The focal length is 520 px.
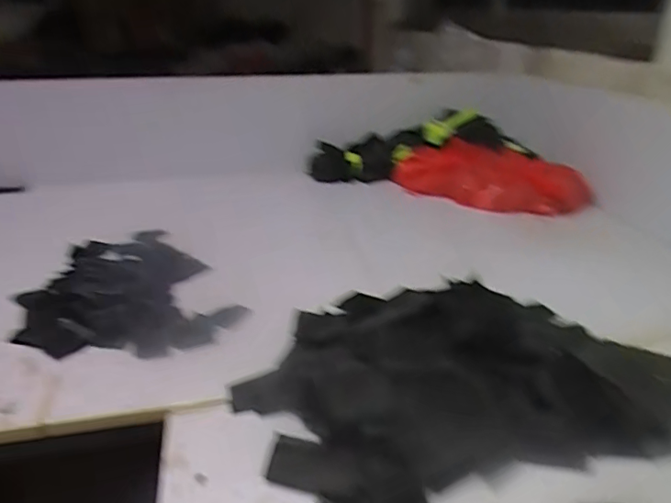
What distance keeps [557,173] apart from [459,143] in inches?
9.18

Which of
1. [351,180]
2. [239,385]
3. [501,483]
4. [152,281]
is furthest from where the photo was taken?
[351,180]

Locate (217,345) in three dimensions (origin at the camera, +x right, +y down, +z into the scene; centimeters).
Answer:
(-15.8, 12.6, 69.9)

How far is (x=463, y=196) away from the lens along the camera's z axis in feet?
4.022

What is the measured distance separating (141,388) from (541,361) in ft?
1.461

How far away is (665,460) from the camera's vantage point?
0.504 meters

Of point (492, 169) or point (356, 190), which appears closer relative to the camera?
point (492, 169)

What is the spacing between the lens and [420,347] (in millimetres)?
571

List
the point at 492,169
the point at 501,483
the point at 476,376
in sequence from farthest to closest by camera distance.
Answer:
1. the point at 492,169
2. the point at 476,376
3. the point at 501,483

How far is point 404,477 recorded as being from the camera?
46.3cm

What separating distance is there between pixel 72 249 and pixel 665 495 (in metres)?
0.942

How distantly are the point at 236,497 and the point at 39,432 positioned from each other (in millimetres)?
250

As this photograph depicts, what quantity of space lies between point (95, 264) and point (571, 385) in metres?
0.705

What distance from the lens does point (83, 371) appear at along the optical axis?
64.2cm

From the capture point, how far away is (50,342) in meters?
0.695

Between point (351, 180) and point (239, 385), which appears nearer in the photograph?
point (239, 385)

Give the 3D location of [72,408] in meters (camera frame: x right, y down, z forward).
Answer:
(-0.289, 0.173, 0.575)

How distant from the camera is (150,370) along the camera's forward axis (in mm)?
638

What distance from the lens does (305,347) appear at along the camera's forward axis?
0.641 m

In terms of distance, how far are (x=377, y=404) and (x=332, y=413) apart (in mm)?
44

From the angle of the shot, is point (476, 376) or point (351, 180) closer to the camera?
point (476, 376)

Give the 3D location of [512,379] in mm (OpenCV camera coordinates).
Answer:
(187, 135, 549)

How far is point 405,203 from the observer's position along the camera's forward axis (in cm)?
123.9
